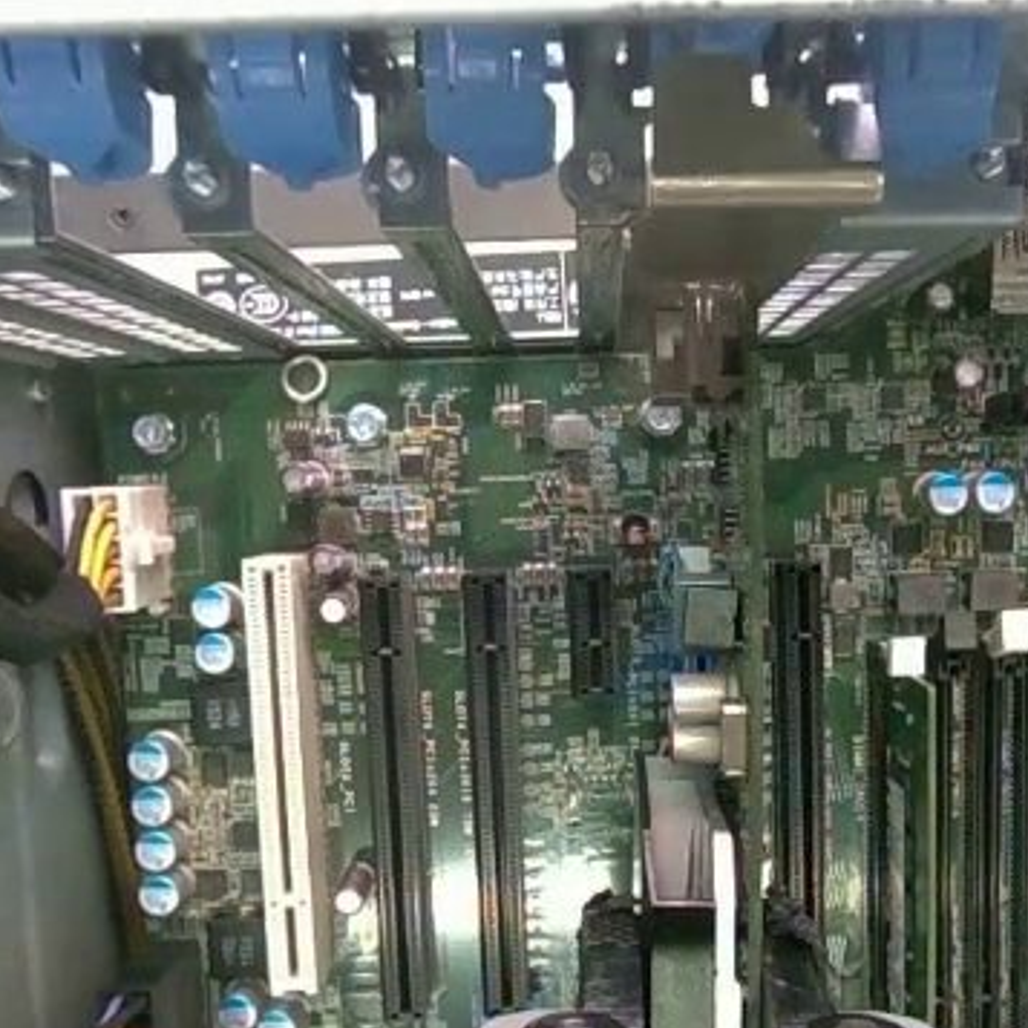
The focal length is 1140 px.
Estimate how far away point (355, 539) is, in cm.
22.5
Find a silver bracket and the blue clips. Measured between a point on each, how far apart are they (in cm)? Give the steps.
Silver bracket: pixel (718, 171), depth ≈ 11.4 cm
Blue clips: pixel (277, 96), depth ≈ 10.2 cm
Gap across the image ≈ 4.1 cm
Depth gap = 11.4 - 10.2 = 1.2 cm
Straight-line distance = √(gap across the image² + depth gap²) = √(4.1² + 1.2²) = 4.3 cm
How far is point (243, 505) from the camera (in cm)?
22.5
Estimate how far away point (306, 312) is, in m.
0.176
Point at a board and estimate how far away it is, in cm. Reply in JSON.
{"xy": [493, 465], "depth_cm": 22.6}
